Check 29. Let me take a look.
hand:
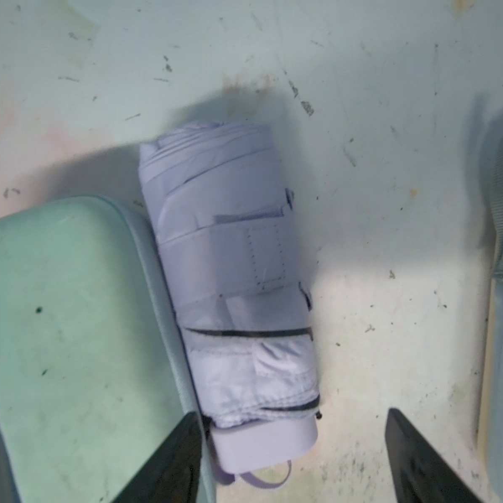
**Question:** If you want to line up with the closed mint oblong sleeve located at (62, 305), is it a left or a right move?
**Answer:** left

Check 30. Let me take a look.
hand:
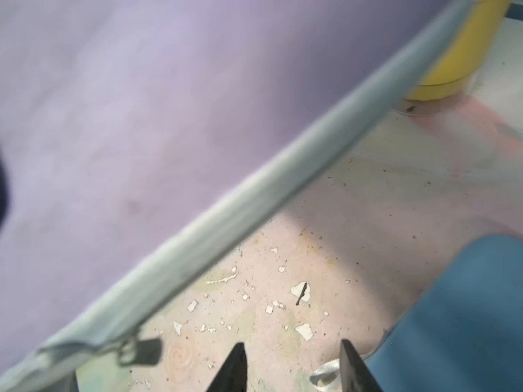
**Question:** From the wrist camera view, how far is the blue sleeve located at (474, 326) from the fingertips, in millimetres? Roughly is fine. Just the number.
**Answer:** 147

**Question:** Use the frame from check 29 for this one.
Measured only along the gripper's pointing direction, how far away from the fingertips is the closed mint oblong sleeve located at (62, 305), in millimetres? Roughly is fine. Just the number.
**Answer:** 36

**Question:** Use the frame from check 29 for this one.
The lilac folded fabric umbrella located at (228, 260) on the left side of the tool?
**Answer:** Yes

